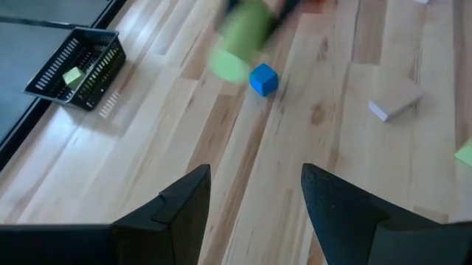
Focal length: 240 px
**Question:** If a tape measure were stretched from the tan block at [395, 103] to the blue cube at [263, 78], which way would it unroll in the image, right or left?
**Answer:** Left.

**Question:** If the tan block at [395, 103] is handed over to where the blue cube at [263, 78] sits, which way does it travel in the image, right or left?
**Answer:** Left.

